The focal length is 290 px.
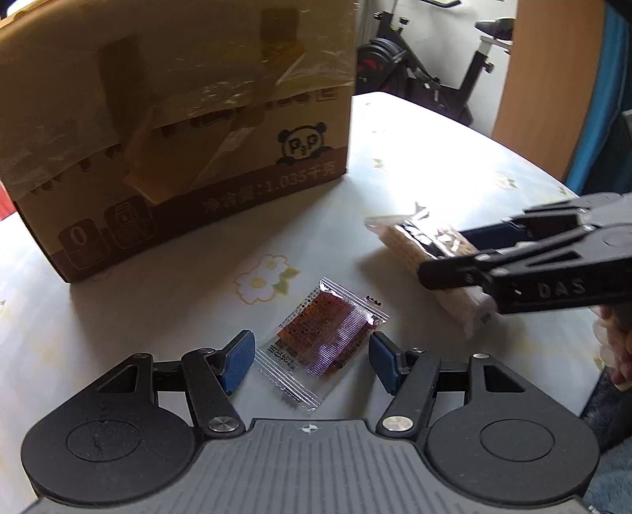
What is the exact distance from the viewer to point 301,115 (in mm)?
223

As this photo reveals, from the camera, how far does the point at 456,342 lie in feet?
0.55

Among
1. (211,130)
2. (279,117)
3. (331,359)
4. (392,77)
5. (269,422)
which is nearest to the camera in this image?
(269,422)

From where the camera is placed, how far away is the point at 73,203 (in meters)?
0.16

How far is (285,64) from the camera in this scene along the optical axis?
0.17m

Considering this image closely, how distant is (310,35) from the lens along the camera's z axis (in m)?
0.17

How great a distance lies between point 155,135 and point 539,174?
1.575 feet

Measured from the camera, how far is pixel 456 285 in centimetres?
15.5

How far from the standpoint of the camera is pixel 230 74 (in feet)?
0.55

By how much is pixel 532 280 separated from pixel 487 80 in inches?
60.65

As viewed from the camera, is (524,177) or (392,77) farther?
(392,77)

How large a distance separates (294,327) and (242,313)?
3.7 cm

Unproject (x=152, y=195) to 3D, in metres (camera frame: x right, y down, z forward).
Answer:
(-0.096, -0.044, 0.157)

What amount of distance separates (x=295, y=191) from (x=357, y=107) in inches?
12.01

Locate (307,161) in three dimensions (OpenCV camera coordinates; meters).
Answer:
(-0.002, -0.096, 0.258)

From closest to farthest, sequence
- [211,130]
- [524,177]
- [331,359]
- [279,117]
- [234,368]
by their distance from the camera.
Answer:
[234,368] → [331,359] → [211,130] → [279,117] → [524,177]

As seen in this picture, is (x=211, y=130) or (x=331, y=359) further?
(x=211, y=130)

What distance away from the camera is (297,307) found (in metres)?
0.19

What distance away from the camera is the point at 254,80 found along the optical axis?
17.9 centimetres

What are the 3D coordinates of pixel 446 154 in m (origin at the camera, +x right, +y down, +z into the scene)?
(0.182, -0.151, 0.345)

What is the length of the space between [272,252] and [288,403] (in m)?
0.12

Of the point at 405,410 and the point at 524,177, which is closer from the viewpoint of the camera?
the point at 405,410

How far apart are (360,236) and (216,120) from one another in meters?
0.14
